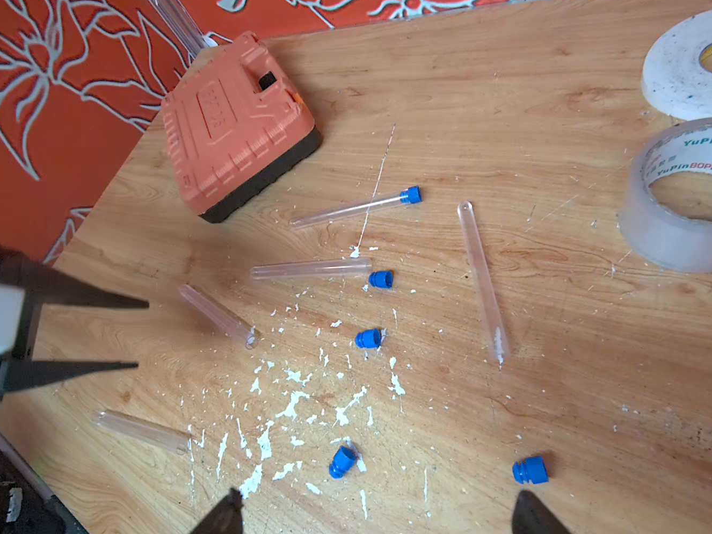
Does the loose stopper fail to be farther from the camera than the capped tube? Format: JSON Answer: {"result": "yes"}
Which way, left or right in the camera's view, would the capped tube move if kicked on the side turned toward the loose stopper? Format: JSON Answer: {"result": "left"}
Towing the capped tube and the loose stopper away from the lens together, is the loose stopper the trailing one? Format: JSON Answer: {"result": "yes"}
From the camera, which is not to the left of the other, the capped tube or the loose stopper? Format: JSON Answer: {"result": "the loose stopper"}
